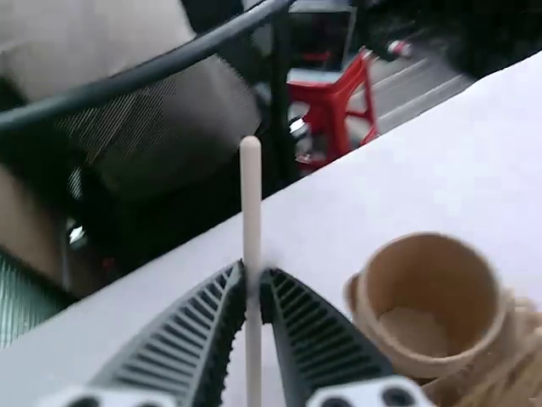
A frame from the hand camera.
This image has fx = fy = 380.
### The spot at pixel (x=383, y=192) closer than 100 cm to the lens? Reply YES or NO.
YES

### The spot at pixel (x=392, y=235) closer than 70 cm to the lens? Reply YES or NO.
YES

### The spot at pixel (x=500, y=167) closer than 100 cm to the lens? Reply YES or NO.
YES

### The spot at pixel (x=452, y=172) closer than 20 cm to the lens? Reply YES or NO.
NO

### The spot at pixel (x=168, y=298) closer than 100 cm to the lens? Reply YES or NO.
YES

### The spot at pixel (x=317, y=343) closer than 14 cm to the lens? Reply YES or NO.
YES

